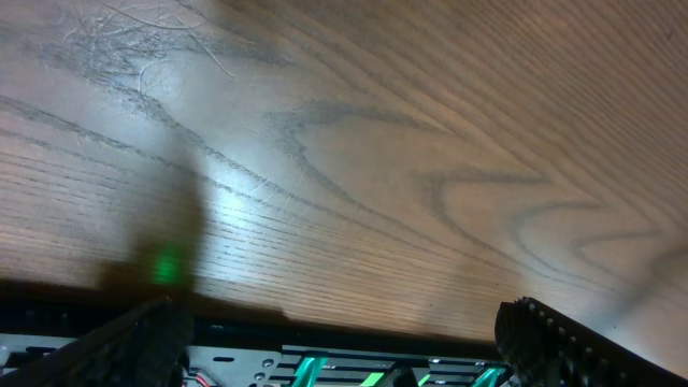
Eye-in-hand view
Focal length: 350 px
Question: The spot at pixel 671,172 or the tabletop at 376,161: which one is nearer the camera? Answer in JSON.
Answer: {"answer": "tabletop at 376,161"}

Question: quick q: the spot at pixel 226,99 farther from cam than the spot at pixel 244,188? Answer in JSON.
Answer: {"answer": false}

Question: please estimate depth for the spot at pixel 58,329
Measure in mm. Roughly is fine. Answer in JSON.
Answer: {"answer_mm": 217}

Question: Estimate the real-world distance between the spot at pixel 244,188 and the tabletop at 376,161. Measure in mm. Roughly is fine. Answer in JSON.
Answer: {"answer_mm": 83}

